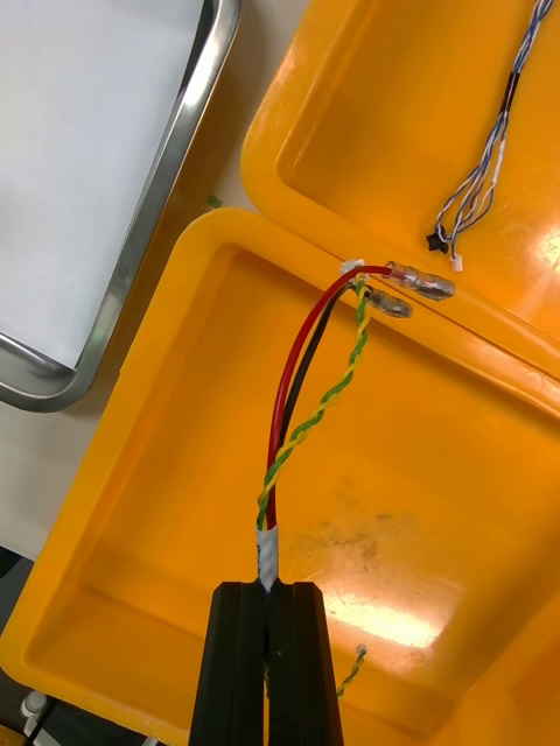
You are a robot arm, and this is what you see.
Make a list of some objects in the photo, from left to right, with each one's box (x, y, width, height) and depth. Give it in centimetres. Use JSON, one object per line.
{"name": "white paper sheet", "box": [0, 0, 202, 367], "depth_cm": 23.8}
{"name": "metal tray", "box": [0, 0, 240, 411], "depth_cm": 26.6}
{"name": "orange plastic tray", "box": [0, 210, 560, 536], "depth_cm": 30.4}
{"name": "orange plastic tray", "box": [243, 0, 317, 376], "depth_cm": 23.8}
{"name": "blue white wire harness", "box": [427, 0, 127, 272], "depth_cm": 24.6}

